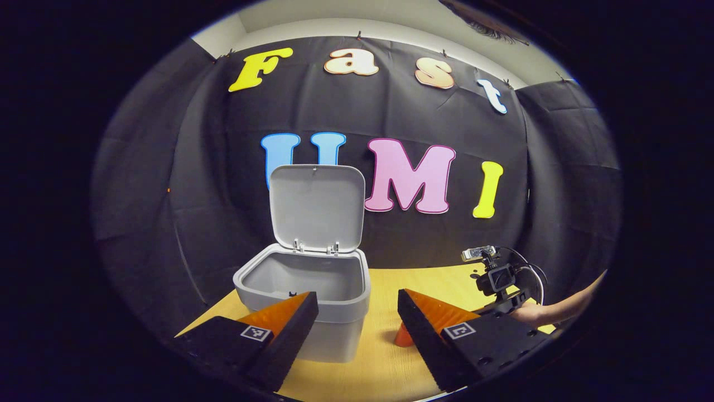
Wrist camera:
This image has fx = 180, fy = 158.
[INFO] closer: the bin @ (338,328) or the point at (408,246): the bin @ (338,328)
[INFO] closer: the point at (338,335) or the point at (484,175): the point at (338,335)
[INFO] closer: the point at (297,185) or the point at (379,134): the point at (297,185)
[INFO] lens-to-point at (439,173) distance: 25.0 in
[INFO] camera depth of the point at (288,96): 20.3 in
